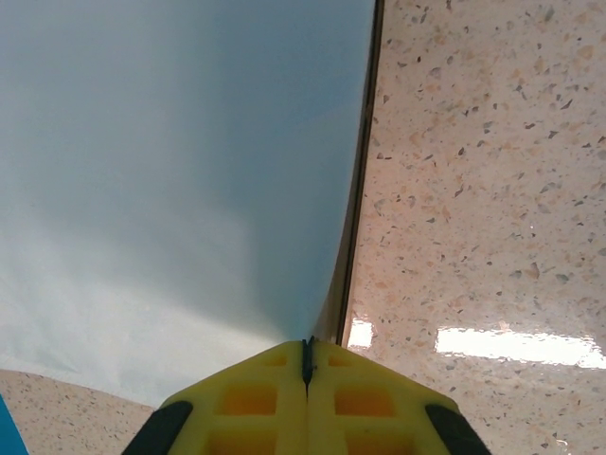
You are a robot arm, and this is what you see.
camera to the pale sheet seen at (170, 171) longer than camera to the surface at (457, 173)?
yes

camera to the surface at (170, 242) longer than camera to the surface at (494, 39)?
yes

camera to the surface at (519, 92) longer than camera to the surface at (149, 104)?
no

In three-dimensional space, how far apart are the surface at (149, 104) and the pale sheet seen at (170, 171), in mm?
27 millimetres

Looking at this photo, what's the depth of the surface at (453, 101), in mm?
119 millimetres

